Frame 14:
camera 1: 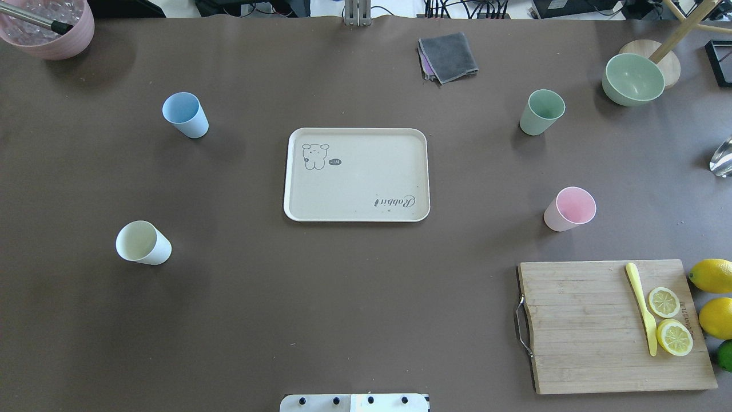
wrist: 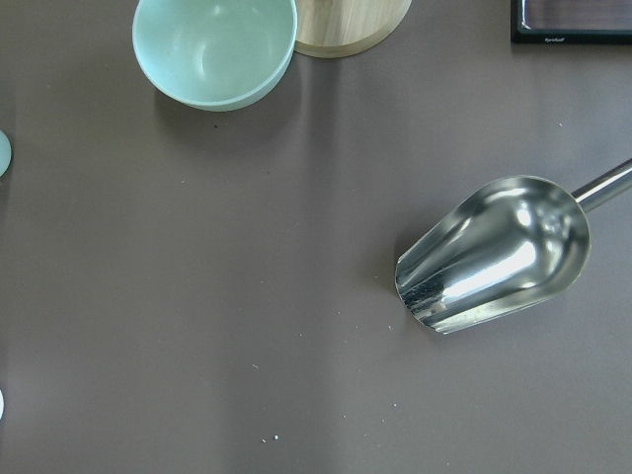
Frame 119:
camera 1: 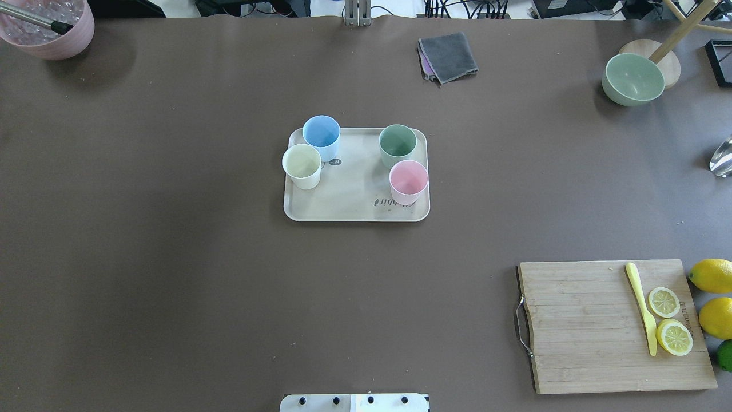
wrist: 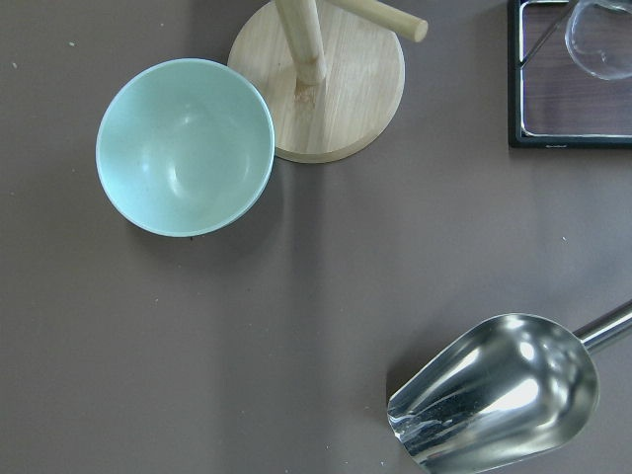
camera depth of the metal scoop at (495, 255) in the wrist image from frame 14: 14.1 inches
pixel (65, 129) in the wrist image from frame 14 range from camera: 16.8 inches
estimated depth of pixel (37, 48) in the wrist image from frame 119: 16.4 inches
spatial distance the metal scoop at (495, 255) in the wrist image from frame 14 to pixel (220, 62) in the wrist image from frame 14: 11.3 inches
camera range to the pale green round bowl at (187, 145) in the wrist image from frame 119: 15.0 inches
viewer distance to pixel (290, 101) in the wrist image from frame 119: 14.9 inches
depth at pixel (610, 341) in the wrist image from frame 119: 12.1 inches
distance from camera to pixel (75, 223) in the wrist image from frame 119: 15.5 inches
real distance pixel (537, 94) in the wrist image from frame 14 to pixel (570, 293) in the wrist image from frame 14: 6.8 inches
